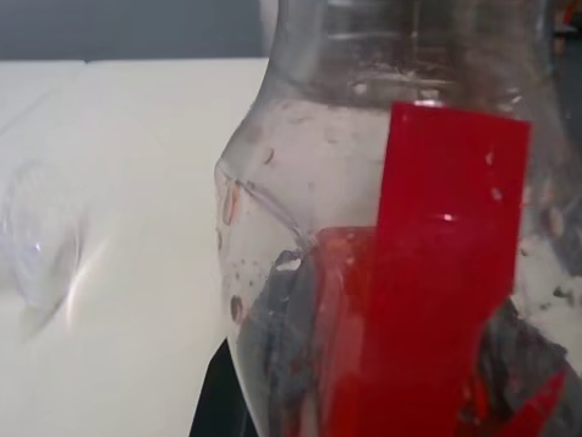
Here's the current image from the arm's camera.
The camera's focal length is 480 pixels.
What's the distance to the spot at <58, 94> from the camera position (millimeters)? 445 millimeters
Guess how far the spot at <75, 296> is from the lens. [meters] 0.227 meters
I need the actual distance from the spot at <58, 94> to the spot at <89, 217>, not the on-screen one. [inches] 8.9 inches
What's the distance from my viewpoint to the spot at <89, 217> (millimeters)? 274 millimeters
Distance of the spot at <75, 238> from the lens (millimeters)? 258 millimeters
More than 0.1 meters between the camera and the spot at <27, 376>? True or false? true
